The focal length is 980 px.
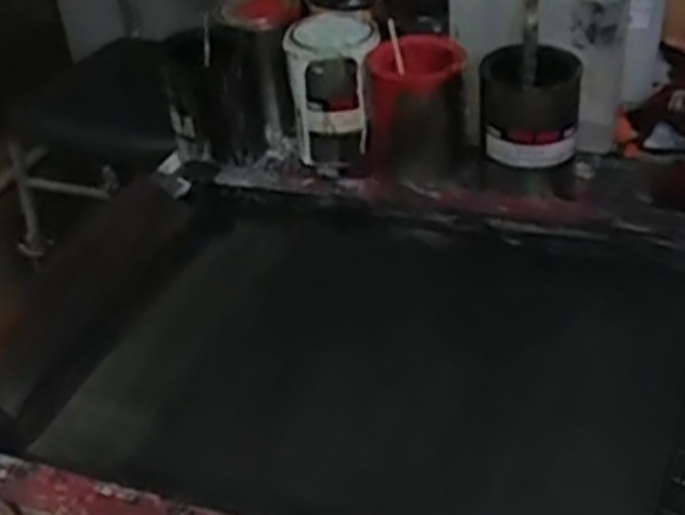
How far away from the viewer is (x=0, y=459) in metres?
0.78

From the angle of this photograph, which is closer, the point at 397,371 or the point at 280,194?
the point at 397,371

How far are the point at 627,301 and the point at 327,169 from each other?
0.41 m

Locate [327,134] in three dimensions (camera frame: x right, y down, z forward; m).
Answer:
(-0.017, -0.138, 1.101)

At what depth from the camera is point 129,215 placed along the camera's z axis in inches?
38.02

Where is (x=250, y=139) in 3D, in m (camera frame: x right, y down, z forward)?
(-0.102, -0.130, 1.090)

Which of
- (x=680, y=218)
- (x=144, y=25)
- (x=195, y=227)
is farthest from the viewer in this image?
(x=144, y=25)

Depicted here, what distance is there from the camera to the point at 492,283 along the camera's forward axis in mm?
912

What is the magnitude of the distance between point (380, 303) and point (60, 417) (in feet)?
1.02

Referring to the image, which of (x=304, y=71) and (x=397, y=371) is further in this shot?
(x=304, y=71)

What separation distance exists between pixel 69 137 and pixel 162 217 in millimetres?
457

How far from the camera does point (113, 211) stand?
0.95 metres

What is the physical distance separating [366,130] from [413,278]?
21.0 cm

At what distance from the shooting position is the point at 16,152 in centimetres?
142.8

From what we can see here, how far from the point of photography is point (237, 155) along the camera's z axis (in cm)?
109.2

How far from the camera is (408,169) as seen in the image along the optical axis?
1.09 metres

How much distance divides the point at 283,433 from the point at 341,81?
38.0 cm

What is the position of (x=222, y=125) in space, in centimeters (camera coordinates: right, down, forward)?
(-13.2, -14.5, 108.4)

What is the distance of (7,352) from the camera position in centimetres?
84.8

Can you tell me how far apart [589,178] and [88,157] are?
2.345 feet

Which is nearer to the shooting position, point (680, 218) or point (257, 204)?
point (680, 218)

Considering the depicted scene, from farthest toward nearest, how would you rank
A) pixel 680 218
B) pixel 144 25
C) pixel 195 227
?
pixel 144 25
pixel 195 227
pixel 680 218

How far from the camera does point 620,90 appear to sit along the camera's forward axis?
1.08 meters
